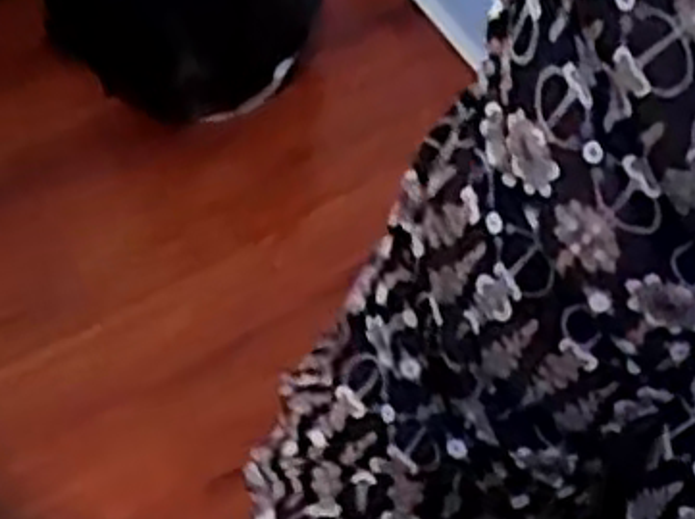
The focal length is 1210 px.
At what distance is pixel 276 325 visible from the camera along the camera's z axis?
45.97 inches

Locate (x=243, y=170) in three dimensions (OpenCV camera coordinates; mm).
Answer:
(-106, -91, 1243)

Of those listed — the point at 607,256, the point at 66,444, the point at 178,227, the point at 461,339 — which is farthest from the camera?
the point at 178,227

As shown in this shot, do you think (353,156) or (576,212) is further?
(353,156)

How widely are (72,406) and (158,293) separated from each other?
0.473 feet

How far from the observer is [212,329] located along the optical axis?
1220 millimetres

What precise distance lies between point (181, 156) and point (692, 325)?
1.050m

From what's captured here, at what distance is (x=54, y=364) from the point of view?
1.178 meters

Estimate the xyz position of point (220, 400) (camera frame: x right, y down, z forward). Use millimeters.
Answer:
(-117, 131, 1106)

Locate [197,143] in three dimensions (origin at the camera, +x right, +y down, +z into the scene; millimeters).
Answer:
(-161, -124, 1302)

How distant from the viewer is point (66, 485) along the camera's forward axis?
1.076 meters

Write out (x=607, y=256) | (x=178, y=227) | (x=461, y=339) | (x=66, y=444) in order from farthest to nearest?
(x=178, y=227), (x=66, y=444), (x=461, y=339), (x=607, y=256)

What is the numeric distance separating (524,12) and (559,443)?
0.097m

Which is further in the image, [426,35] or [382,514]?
[426,35]

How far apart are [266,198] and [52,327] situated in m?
0.251

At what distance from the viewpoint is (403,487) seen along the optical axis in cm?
29.2

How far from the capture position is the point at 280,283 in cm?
123.8

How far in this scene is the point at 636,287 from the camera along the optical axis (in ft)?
0.836

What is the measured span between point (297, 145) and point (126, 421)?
0.339 metres

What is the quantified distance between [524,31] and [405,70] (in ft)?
3.601

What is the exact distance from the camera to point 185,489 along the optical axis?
105.7 centimetres

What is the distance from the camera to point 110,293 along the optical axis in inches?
47.47

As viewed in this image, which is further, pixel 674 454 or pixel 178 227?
pixel 178 227
